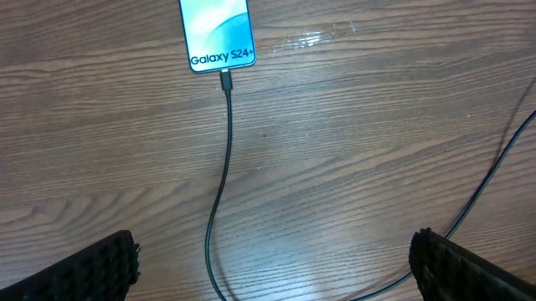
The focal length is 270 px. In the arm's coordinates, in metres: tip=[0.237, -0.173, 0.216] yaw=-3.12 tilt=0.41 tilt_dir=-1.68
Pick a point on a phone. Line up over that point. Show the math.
Phone: at (216, 22)
Spot straight below the gripper: (257, 170)
Offset right in the image ~ -0.046 m
Offset up in the image ~ 0.166 m
Image right, in the arm's axes = (cos(yaw), sin(yaw)) = (cos(-3.12), sin(-3.12)) = (-1.000, -0.022)
Image up, in the arm's axes = (-sin(yaw), cos(yaw)) = (0.022, -1.000)
Move = offset right * image right + offset up * image up = -0.046 * (-1.000, -0.022) + 0.166 * (0.022, -1.000) = (0.050, -0.165) m
Target = tip + move = (0.237, -0.173) + (0.050, -0.165) = (0.287, -0.338) m
Distance to move = sqrt(0.050**2 + (-0.165)**2) = 0.172 m
Lined up to begin with (within 0.02 m)? 0.172 >= 0.02, so no
